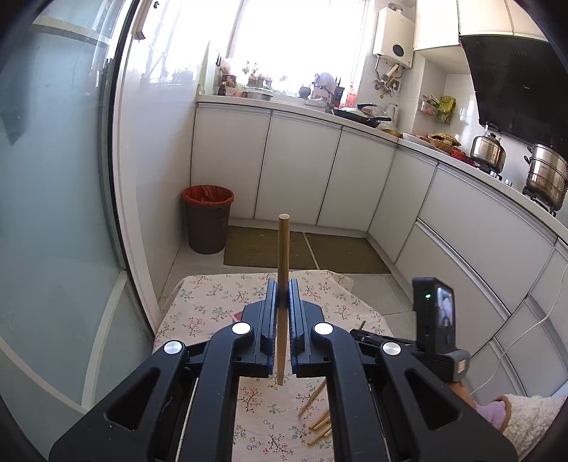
Depth-wise, which is further back, the surface at column 418, row 68 or the tabletop located at column 213, row 301? Use a full sentence.
Answer: Checking the surface at column 418, row 68 against the tabletop located at column 213, row 301, the farther from the camera turns out to be the surface at column 418, row 68.
I'm trying to figure out how much farther back the surface at column 411, row 225 is than the surface at column 311, row 365. Any idea? No need to be exact. Use a full sentence.
Answer: The extra depth of the surface at column 411, row 225 over the surface at column 311, row 365 is 1.00 m.
Of the two, the surface at column 300, row 87 and the surface at column 265, row 252, which one is farther back? Use a full sentence.
Answer: Between the surface at column 300, row 87 and the surface at column 265, row 252, the more distant from the lens is the surface at column 300, row 87.
Work out which of the surface at column 306, row 189 and the surface at column 275, row 120 is closer to the camera. Use a full sentence.
Answer: Comparing how far the surface at column 306, row 189 and the surface at column 275, row 120 are from the camera, the nearer is the surface at column 275, row 120.
Please give distance of the surface at column 411, row 225 from the tabletop located at column 213, row 301. No need to be exact. Use a full sentence.
Answer: As the crow flies, the surface at column 411, row 225 to the tabletop located at column 213, row 301 is 1.06 m.
